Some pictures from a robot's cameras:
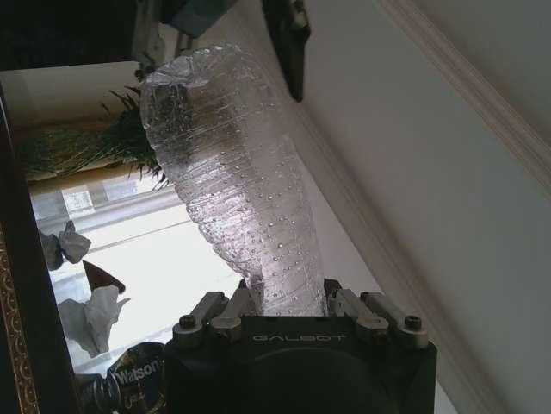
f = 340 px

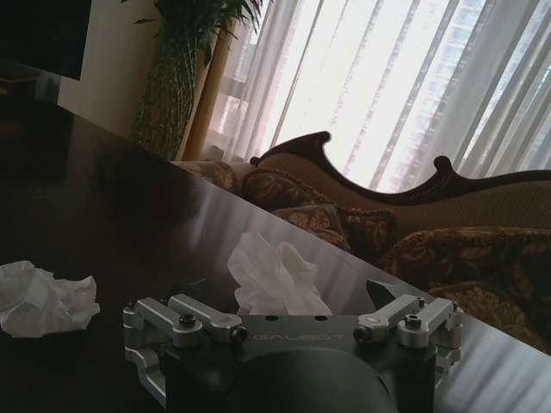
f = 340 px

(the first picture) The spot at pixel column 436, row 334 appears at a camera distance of 1.9 m.
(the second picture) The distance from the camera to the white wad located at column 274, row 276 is 0.2 m.
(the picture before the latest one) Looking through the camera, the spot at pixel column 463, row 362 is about 1.8 m away.
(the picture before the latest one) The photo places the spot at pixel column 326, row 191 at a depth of 2.2 m.
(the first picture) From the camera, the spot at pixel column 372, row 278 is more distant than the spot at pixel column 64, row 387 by 1.7 m.
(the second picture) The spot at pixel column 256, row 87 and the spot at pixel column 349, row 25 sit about 0.8 m from each other.
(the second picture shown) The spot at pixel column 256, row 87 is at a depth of 2.5 m.
